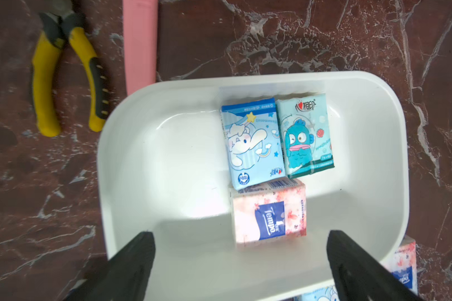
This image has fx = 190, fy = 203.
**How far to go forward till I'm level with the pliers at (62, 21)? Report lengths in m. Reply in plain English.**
Counting only the direction the gripper points, the pliers at (62, 21) is ahead of the jaw tips by 0.123 m.

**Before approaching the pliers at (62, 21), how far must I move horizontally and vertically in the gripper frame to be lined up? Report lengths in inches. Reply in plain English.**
In gripper coordinates, pointing the fingers straight at the pliers at (62, 21) calls for a shift of 6.1 in to the left and 3.7 in up.

